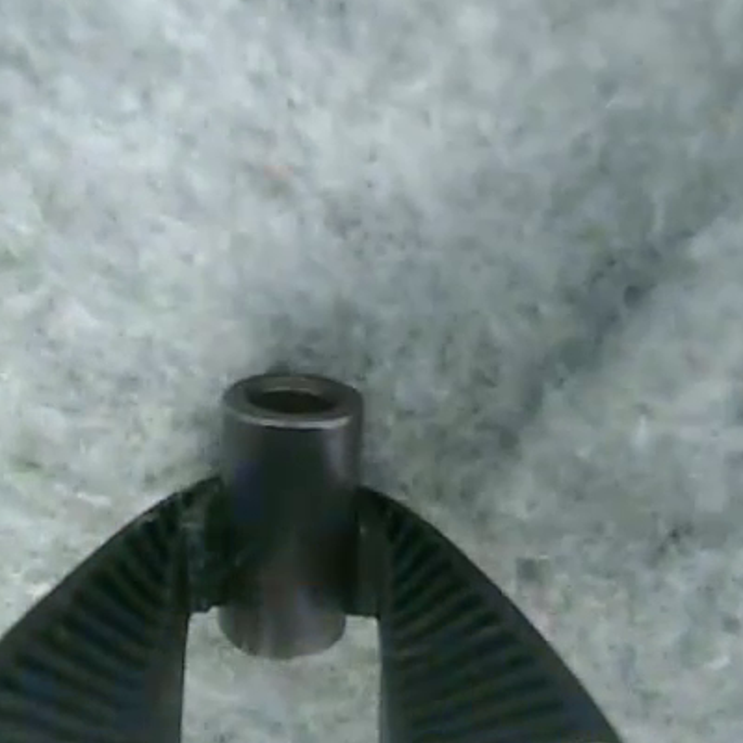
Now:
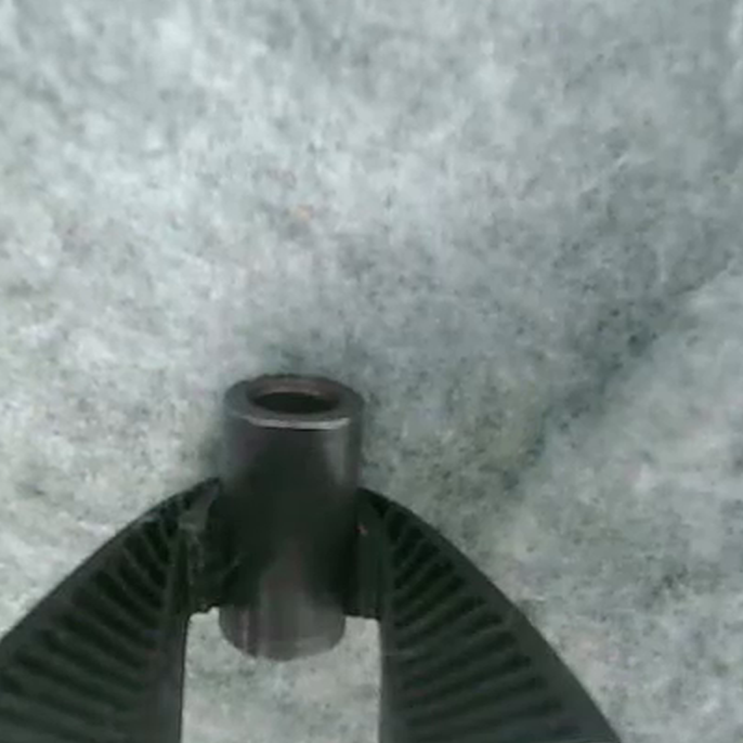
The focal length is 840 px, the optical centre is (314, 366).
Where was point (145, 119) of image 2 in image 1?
[119, 80]
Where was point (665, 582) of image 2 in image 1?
[672, 537]
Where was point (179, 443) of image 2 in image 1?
[171, 411]
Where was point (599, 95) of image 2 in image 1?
[586, 35]
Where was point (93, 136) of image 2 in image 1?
[68, 100]
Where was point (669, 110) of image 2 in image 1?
[660, 48]
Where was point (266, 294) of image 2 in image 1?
[251, 256]
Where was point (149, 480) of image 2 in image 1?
[143, 449]
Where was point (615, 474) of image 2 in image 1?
[615, 429]
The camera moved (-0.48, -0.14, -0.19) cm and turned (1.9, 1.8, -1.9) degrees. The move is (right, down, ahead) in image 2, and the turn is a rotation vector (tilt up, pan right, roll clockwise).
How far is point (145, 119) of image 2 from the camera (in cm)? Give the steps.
In image 1: (119, 80)
Lens distortion: small
Corrected for the turn = (119, 80) rotated by (-1.9, -1.8, 1.9) degrees = (102, 102)
Parallax in x = 102 - 145 = -43 px
Pixels from centre = 102 - 314 = -212 px
Depth = (focal length · move right - pixels from centre · move ahead) / parallax = (840 · (-0.48) - (-212) · (-0.19)) / (-43) = (-403.2 - 40.28) / (-43) = -443.48 / (-43) = 10.3 cm
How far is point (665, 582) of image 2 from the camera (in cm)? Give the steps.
In image 1: (672, 537)
Lens distortion: small
Corrected for the turn = (672, 537) rotated by (-1.9, -1.8, 1.9) degrees = (638, 575)
Parallax in x = 638 - 665 = -27 px
Pixels from centre = 638 - 314 = 324 px
Depth = (focal length · move right - pixels from centre · move ahead) / parallax = (840 · (-0.48) - 324 · (-0.19)) / (-27) = (-403.2 - (-61.56)) / (-27) = -341.64 / (-27) = 12.7 cm
